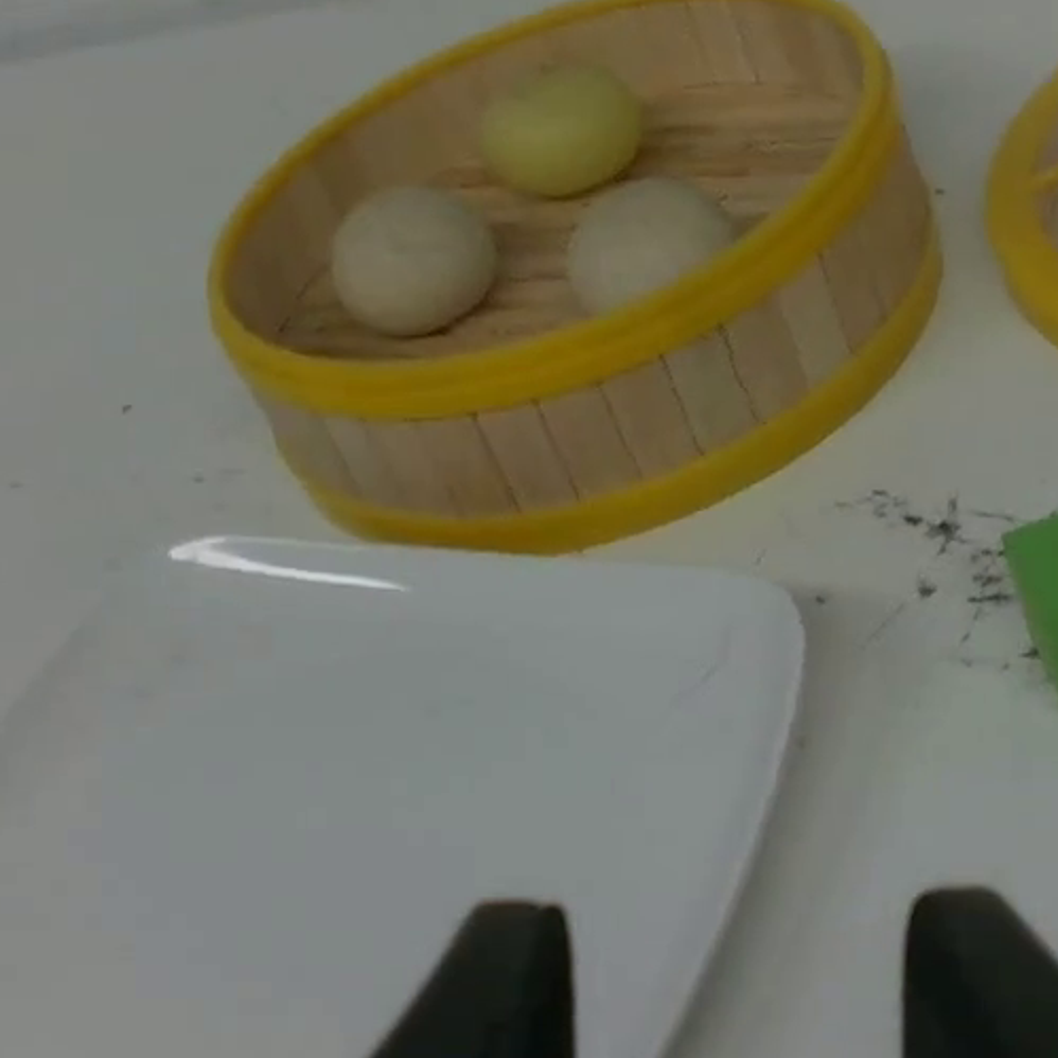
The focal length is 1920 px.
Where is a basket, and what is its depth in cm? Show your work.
Position in the image: (569, 425)
Edge pixels: (256, 402), (911, 149)
Span in pixels = sqrt((911 - 256)^2 + (402 - 149)^2) = 702 px
Actual span ≈ 18.3 cm
Distance from the camera = focal length * actual span / span in pixels = 1920 * 18.3 / 702 = 50.1 cm
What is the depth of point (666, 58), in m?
0.583
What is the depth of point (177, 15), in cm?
85.9
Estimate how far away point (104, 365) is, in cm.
66.9
